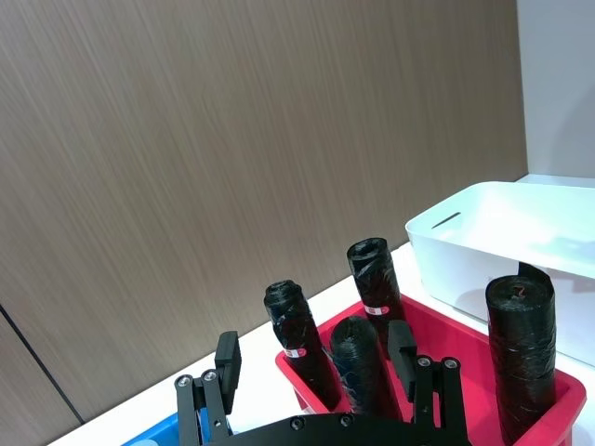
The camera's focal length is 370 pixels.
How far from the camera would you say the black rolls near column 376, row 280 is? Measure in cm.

39.2 centimetres.

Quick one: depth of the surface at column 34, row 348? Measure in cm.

47.6 centimetres from the camera.

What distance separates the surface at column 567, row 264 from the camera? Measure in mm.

Looks like 526 millimetres.

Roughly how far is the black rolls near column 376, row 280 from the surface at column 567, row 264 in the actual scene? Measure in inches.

The distance is about 13.1 inches.

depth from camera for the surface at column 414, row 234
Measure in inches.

It's about 20.0 inches away.

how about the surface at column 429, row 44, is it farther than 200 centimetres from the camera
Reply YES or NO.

NO.

